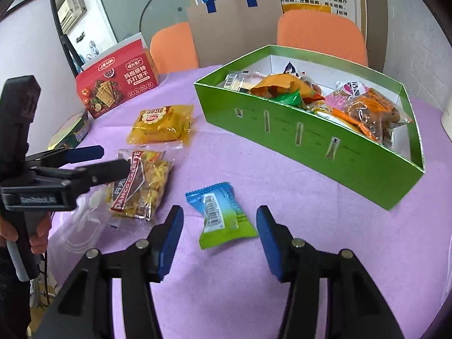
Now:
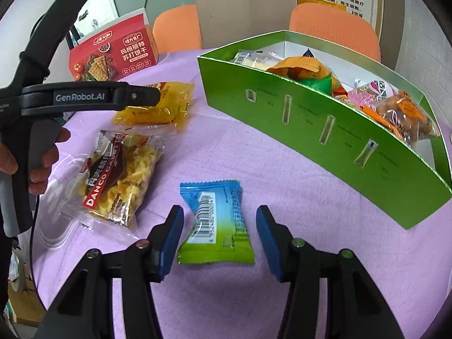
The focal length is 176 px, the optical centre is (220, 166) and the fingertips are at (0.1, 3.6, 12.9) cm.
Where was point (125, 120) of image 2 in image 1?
[138, 139]
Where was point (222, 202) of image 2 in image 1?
[221, 198]
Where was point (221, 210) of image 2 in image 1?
[222, 203]
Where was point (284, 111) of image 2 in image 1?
[265, 123]
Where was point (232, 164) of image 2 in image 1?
[229, 169]
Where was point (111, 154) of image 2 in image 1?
[132, 168]
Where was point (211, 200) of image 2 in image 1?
[213, 198]
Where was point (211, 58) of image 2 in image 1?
[204, 85]
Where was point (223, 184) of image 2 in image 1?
[218, 186]
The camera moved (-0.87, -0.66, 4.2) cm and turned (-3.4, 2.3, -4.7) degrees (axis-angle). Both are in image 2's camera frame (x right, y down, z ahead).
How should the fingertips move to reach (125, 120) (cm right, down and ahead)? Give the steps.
Same point in image 1: (138, 139)
Lens distortion: too large to triangulate
Depth ≈ 20.6 cm
Right of the camera ≈ -12.8 cm
Down from the camera ≈ -6.3 cm
Offset = (right, down, depth) - fingertips = (-12.8, -6.3, 20.6) - (0.1, 3.6, 12.9) = (-12.9, -9.9, 7.7) cm
Between the fingers? no
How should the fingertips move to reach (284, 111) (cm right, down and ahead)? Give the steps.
Same point in image 1: (265, 123)
Lens distortion: too large to triangulate
Depth ≈ 13.5 cm
Right of the camera ≈ 5.4 cm
Down from the camera ≈ -4.6 cm
Offset = (right, down, depth) - fingertips = (5.4, -4.6, 13.5) - (0.1, 3.6, 12.9) = (5.3, -8.2, 0.6) cm
Between the fingers? no
